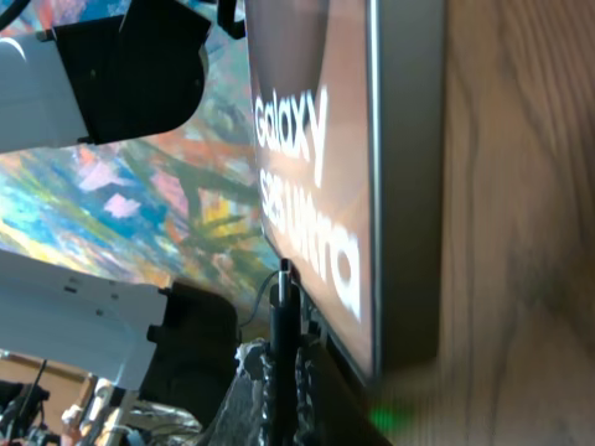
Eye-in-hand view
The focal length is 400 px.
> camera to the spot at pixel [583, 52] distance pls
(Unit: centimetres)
28.3 cm.
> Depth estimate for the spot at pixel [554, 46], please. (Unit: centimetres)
30.8 cm.
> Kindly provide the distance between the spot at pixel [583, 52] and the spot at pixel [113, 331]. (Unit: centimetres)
37.3 cm.
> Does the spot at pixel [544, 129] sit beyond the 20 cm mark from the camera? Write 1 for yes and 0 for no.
1
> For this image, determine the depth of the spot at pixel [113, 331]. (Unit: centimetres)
26.7 cm.
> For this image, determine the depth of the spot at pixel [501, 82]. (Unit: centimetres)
34.5 cm.
